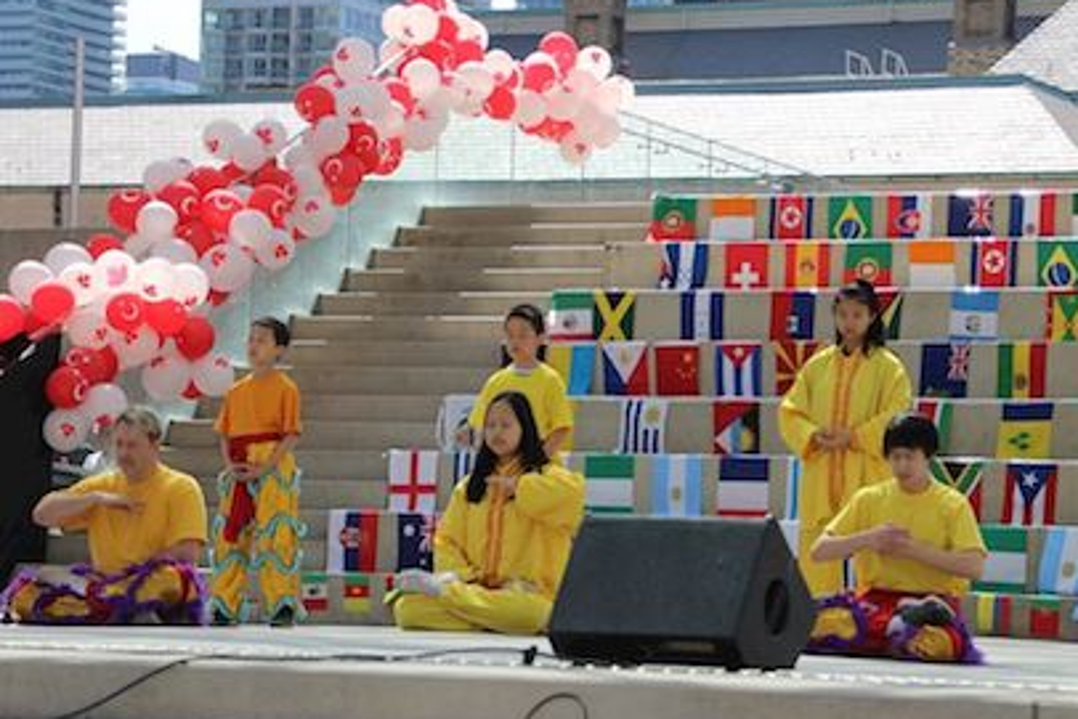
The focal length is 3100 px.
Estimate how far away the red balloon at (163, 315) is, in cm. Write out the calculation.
Edges: (144, 317), (188, 317)
Actual size: about 24.4 cm
Size in pixels = 188 - 144 = 44 px
Distance = focal length * actual size / size in pixels = 3100 * 24.4 / 44 = 1719.1 cm
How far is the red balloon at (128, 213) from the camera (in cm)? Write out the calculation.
Edges: (140, 188), (120, 232)
Actual size: about 28.7 cm
Size in pixels = sqrt((140 - 120)^2 + (232 - 188)^2) = 48 px
Distance = focal length * actual size / size in pixels = 3100 * 28.7 / 48 = 1853.5 cm
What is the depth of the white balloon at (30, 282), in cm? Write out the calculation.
Edges: (10, 294), (43, 263)
Actual size: about 24.6 cm
Size in pixels = sqrt((43 - 10)^2 + (294 - 263)^2) = 45 px
Distance = focal length * actual size / size in pixels = 3100 * 24.6 / 45 = 1694.7 cm
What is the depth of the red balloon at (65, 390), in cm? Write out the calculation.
Edges: (45, 387), (90, 387)
Actual size: about 23.8 cm
Size in pixels = 90 - 45 = 45 px
Distance = focal length * actual size / size in pixels = 3100 * 23.8 / 45 = 1639.6 cm
